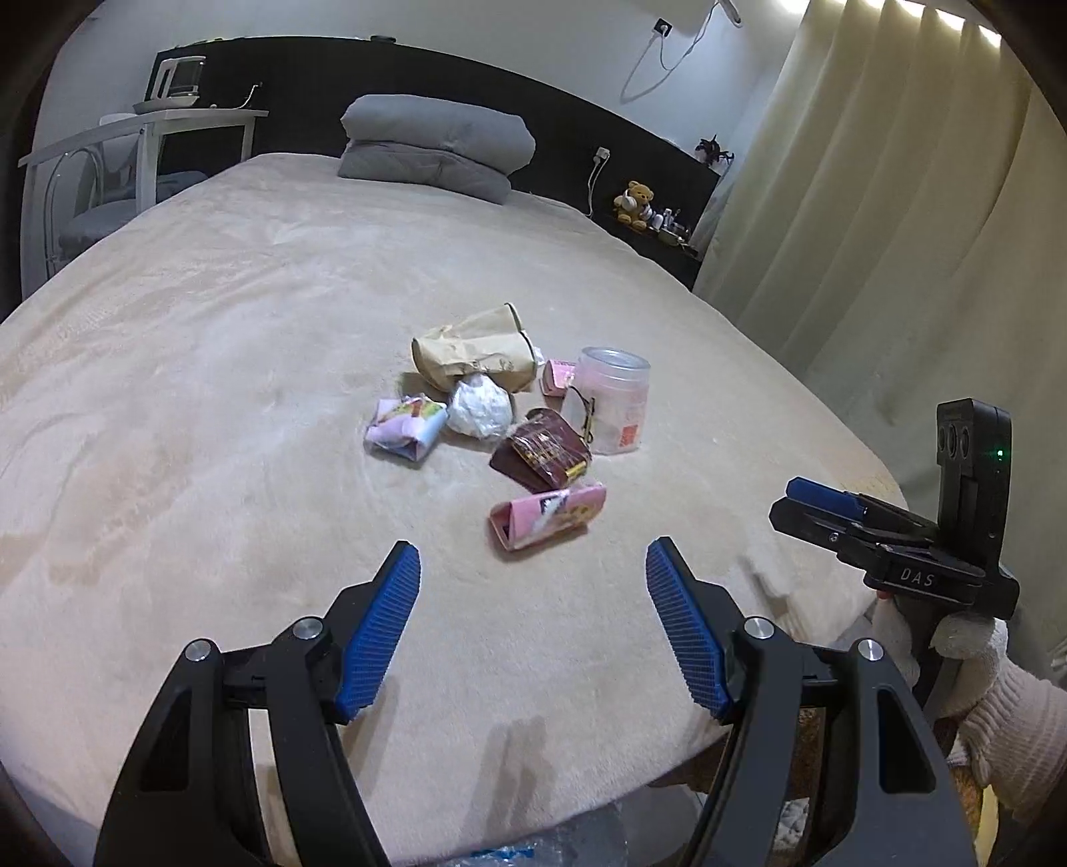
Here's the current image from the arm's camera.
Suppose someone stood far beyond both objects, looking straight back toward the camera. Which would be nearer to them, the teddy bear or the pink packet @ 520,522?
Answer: the teddy bear
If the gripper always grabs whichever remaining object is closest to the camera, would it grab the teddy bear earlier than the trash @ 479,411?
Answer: no
